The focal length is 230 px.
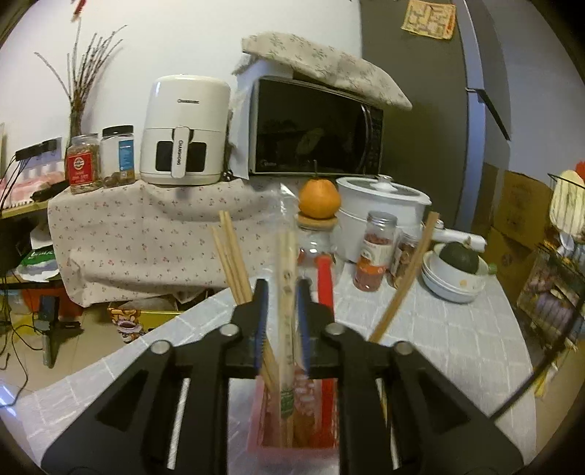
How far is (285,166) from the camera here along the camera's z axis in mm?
550

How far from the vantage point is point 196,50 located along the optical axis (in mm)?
569

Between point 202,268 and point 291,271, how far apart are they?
0.477 metres

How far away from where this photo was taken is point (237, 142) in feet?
1.818

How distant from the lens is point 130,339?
0.458 meters

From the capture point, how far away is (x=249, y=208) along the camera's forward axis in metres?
0.586

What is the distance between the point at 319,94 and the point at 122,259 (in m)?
0.663

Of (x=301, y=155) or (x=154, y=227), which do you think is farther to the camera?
(x=301, y=155)

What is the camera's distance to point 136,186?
453 millimetres

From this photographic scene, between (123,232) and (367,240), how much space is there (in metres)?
0.548

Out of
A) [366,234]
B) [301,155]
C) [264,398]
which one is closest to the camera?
[264,398]

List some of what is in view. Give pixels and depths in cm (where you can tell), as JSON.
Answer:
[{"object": "pink utensil holder", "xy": [293, 442]}, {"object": "red utensil", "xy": [325, 285], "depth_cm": 13.3}, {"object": "clear wrapper", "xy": [286, 278]}, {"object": "air fryer", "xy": [185, 132], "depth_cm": 41.7}]

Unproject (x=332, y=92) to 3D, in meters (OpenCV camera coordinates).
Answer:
(0.136, -0.378, 0.523)

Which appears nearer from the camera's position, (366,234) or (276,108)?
(366,234)

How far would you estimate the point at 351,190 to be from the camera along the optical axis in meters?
0.453

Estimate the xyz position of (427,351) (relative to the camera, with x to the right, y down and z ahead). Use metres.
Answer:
(0.217, 0.181, 0.247)

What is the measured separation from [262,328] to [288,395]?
0.067 metres

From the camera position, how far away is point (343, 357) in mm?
63
